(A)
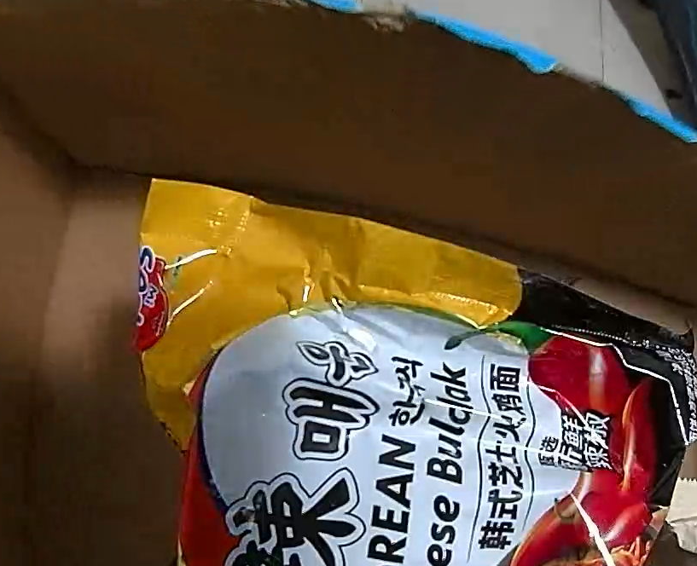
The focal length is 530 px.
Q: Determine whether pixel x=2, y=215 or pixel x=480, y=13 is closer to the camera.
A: Pixel x=2, y=215
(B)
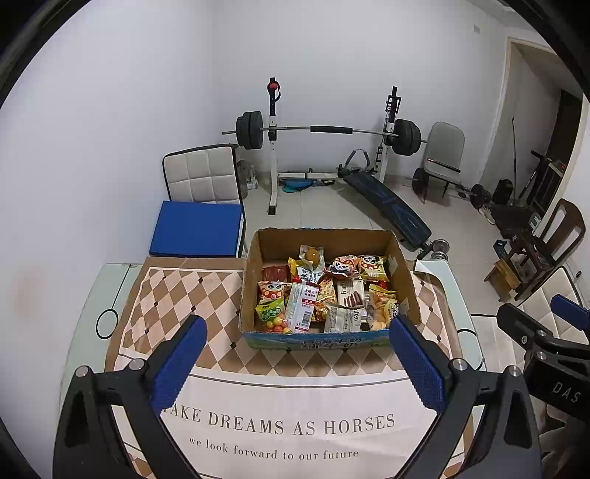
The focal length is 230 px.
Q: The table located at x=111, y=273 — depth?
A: About 0.556 meters
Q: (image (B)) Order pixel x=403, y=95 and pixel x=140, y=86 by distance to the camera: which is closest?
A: Pixel x=140, y=86
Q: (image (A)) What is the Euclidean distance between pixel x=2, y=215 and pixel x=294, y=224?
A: About 0.085 meters
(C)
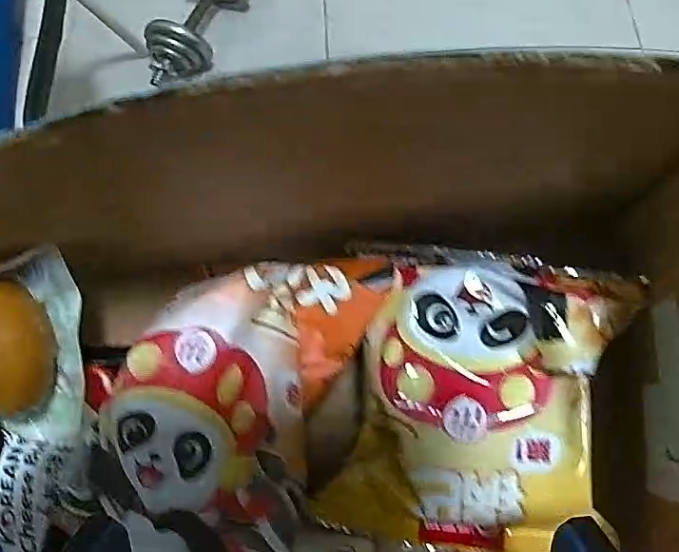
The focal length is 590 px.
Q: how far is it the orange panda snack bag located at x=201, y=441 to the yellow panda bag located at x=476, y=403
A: About 0.071 meters
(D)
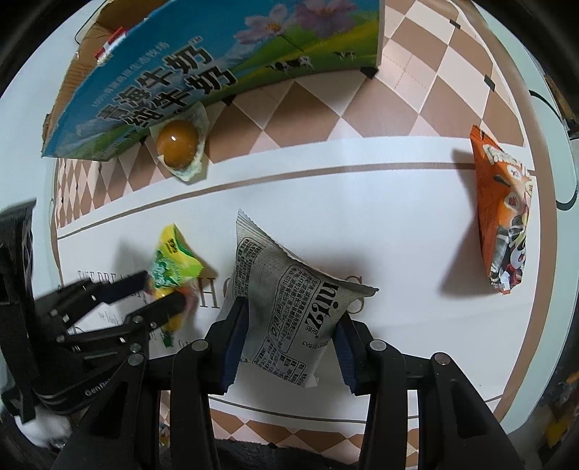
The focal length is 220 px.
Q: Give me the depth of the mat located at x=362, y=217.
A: About 0.153 meters
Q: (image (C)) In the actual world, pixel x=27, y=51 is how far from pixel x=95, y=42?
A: About 0.574 meters
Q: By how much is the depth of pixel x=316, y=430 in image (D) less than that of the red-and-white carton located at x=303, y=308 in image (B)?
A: 0.254 meters
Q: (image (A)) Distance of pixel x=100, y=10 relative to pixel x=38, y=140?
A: About 0.063 meters
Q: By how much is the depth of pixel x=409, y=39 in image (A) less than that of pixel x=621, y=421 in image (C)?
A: 0.069 meters
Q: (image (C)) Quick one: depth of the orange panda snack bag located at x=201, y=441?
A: About 0.141 meters
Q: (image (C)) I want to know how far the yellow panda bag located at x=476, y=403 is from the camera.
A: About 0.144 meters
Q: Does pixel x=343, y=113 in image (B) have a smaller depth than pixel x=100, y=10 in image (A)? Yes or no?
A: No
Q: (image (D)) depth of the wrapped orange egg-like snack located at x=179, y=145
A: About 0.160 meters
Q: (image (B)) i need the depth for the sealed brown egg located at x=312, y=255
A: About 0.523 meters
